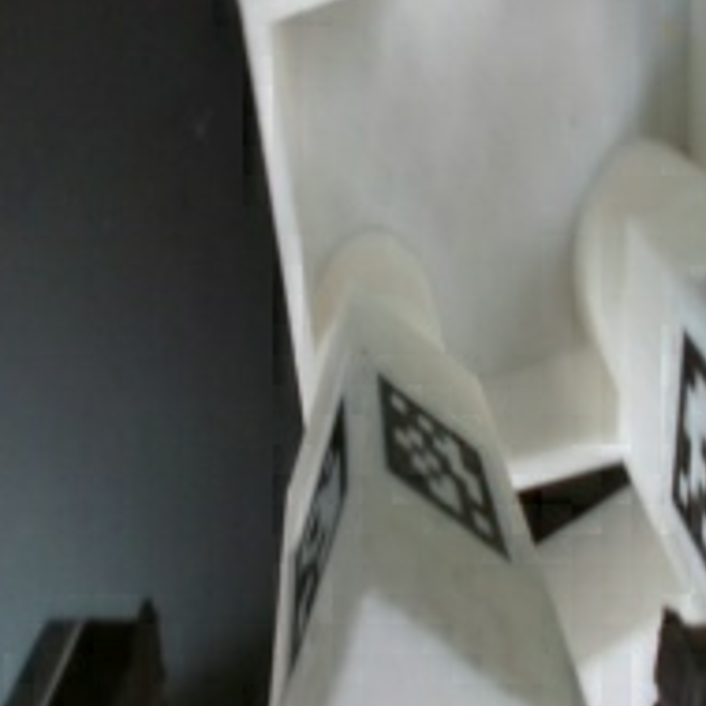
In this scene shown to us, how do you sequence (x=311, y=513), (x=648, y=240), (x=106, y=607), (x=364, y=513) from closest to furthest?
(x=364, y=513)
(x=311, y=513)
(x=648, y=240)
(x=106, y=607)

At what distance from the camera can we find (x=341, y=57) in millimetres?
140

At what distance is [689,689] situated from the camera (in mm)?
72

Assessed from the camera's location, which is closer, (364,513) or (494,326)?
(364,513)

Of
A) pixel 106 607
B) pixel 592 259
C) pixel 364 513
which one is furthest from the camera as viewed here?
pixel 106 607

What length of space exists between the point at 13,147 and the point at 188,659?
0.307 ft

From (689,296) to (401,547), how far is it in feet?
0.228

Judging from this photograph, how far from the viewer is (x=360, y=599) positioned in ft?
0.209

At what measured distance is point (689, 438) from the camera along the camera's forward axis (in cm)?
10.9

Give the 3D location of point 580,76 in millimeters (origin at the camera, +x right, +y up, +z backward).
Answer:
(56, 38, -143)

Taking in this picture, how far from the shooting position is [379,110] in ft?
0.470

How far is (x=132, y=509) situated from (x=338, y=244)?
0.240 feet

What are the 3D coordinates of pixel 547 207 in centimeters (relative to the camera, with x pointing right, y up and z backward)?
(5.0, 2.1, -15.0)

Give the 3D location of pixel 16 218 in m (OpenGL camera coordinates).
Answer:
(-0.083, 0.019, -0.148)

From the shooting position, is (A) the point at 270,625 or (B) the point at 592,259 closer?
(B) the point at 592,259

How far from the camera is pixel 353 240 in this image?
150 mm

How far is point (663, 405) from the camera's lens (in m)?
0.118

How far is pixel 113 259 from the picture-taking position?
15.1 centimetres

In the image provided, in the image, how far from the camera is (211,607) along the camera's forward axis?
0.177m

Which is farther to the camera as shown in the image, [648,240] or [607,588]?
[607,588]

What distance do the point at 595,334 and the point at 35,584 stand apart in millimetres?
160

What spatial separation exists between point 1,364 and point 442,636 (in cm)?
13.7
